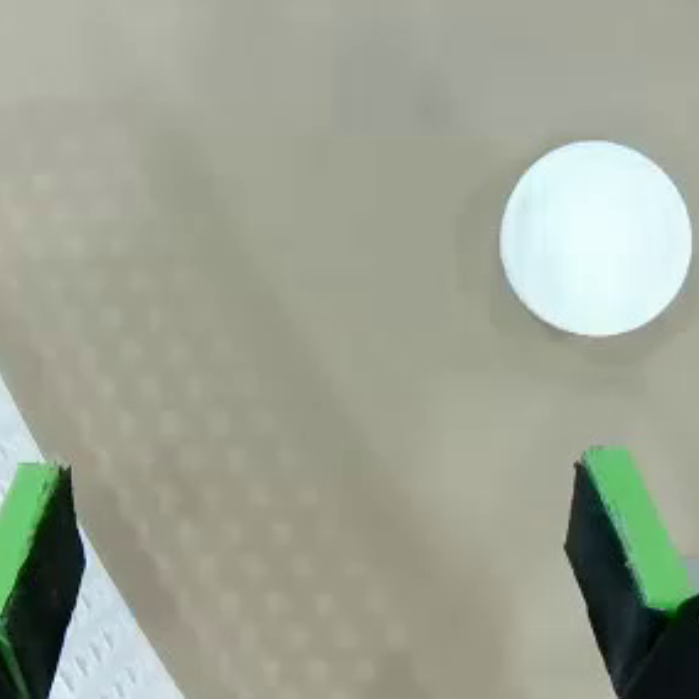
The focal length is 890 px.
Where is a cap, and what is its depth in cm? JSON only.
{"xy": [596, 242], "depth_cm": 23.7}
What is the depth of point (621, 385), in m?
0.241
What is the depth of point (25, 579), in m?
0.106
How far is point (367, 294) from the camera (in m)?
0.251
